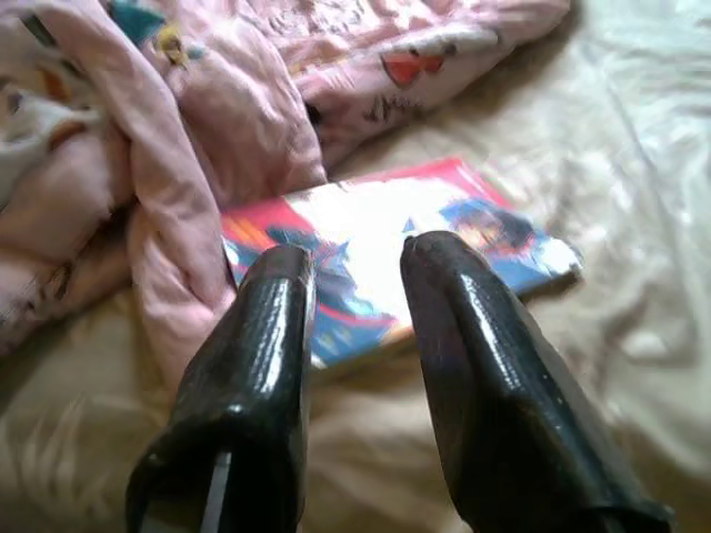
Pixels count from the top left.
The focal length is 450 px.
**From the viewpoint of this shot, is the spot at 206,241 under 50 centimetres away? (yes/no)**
yes

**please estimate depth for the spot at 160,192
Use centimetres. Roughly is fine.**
28 centimetres.

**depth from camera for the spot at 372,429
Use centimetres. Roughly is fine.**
22 centimetres, roughly.

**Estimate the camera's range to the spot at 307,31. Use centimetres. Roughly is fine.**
Its depth is about 58 centimetres.

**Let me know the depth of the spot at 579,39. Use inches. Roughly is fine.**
Close to 21 inches.

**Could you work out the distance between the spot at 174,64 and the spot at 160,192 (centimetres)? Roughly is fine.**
Somewhere around 11 centimetres.

